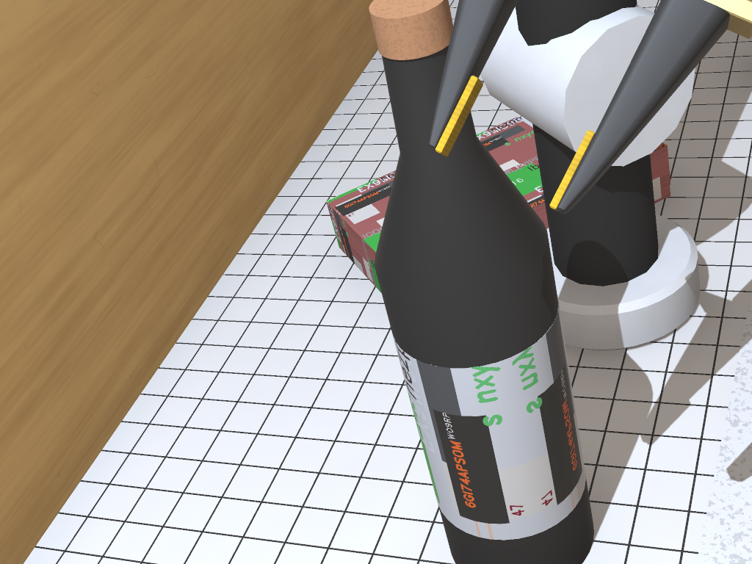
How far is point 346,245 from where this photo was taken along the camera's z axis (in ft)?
2.763

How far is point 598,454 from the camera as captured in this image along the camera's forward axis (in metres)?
0.645

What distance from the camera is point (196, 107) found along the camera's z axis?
32.72 inches

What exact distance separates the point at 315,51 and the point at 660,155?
1.111 ft

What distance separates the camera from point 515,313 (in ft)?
1.590

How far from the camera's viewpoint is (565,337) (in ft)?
2.346

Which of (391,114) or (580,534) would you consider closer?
(580,534)

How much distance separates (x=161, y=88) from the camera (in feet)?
2.589

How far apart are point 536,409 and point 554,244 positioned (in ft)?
0.720

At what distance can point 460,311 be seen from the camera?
0.478 metres

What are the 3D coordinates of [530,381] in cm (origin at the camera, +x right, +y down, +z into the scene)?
(6.7, 4.3, 50.7)

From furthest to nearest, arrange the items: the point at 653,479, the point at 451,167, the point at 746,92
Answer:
the point at 746,92
the point at 653,479
the point at 451,167

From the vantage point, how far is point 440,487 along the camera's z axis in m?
0.562

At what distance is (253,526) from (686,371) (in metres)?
0.266

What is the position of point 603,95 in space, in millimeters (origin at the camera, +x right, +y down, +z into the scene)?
(120, -98, 613)

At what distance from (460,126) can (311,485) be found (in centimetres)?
34.2

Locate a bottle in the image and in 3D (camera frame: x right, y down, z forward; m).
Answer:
(476,323), at (0.041, 0.017, 0.481)

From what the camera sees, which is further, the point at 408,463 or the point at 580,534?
the point at 408,463
